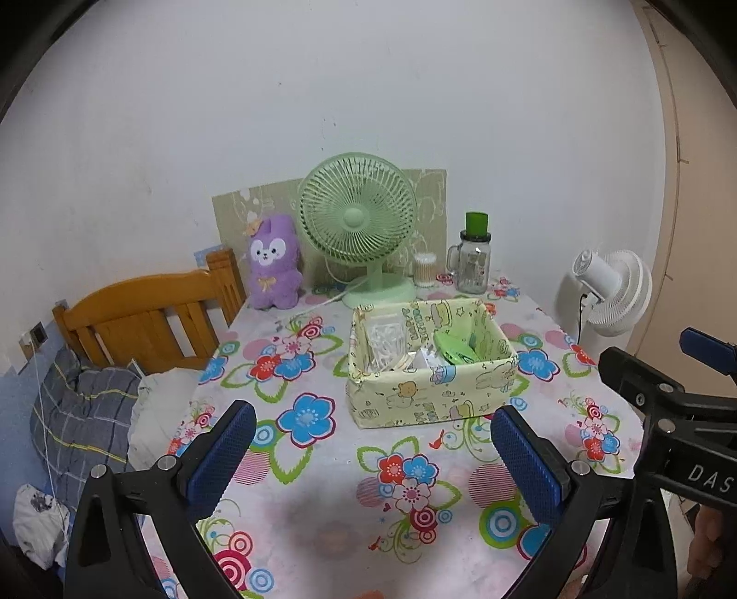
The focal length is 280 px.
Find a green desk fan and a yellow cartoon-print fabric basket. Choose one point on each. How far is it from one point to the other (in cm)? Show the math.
Green desk fan: at (357, 208), depth ≈ 44.6 cm
Yellow cartoon-print fabric basket: at (397, 398), depth ≈ 30.2 cm
Difference in the image plane ≈ 27.7 cm
Depth difference = 44.6 − 30.2 = 14.4 cm
Distance = √(difference in the image plane² + depth difference²) = √(27.7² + 14.4²) = 31.2 cm
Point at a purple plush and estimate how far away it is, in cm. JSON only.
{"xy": [275, 279], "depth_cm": 61.4}
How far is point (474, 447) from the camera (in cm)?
30.5
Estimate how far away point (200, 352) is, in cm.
78.2
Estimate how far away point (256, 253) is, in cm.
60.8
